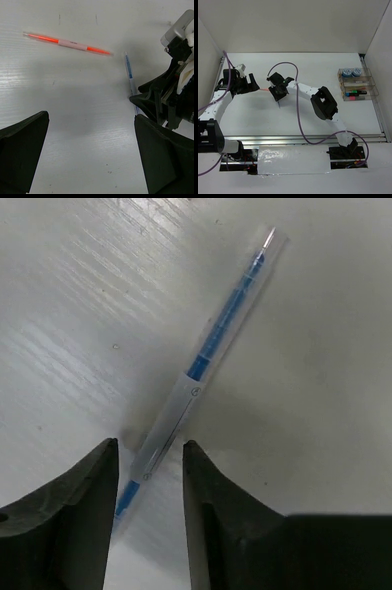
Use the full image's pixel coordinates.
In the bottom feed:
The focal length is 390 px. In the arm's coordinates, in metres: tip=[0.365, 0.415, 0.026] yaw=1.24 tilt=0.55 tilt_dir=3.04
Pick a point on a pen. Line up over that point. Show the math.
Pen: pixel (206, 362)
Going straight down, the gripper lands at: (150, 444)
Offset right in the image ~ 0.020 m
Offset up in the image ~ 0.034 m
Image right, in the arm's axes = (cos(yaw), sin(yaw)) = (cos(1.24), sin(1.24)) = (0.325, 0.946)
Image up, in the arm's axes = (-sin(yaw), cos(yaw)) = (-0.946, 0.325)
Move = offset right * image right + offset up * image up = 0.020 * (0.325, 0.946) + 0.034 * (-0.946, 0.325) = (-0.026, 0.030) m
Target = tip + move = (0.365, 0.415) + (-0.026, 0.030) = (0.339, 0.445) m
Distance to move = sqrt((-0.026)**2 + 0.030**2) = 0.040 m
Lined up already (within 0.02 m)? 0.040 >= 0.02, so no
